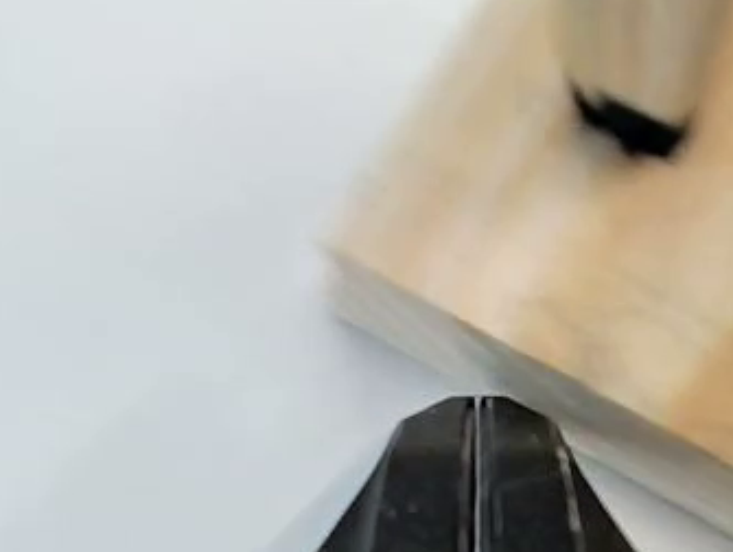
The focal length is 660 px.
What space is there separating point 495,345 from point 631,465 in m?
0.026

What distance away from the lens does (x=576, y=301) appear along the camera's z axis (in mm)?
78

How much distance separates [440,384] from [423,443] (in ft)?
0.069

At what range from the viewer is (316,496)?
0.096 m

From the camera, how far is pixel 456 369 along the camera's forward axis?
0.090 meters

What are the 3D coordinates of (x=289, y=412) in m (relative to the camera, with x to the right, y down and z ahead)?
(-0.011, 0.021, 0.101)

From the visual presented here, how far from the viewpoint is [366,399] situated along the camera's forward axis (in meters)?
0.100

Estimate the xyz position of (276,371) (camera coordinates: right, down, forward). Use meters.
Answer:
(-0.014, 0.015, 0.104)

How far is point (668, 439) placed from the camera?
7.2 centimetres

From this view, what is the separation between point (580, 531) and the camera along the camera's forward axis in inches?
2.36

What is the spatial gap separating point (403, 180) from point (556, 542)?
5.0 centimetres

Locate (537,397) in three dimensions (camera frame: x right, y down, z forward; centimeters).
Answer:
(2.2, 1.6, 8.3)

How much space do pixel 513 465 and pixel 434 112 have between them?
0.164ft

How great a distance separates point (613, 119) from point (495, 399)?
37 mm

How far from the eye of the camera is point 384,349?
100 mm

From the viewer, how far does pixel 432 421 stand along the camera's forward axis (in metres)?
0.077

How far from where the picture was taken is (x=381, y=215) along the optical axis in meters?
0.089

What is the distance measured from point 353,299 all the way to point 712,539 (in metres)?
0.060
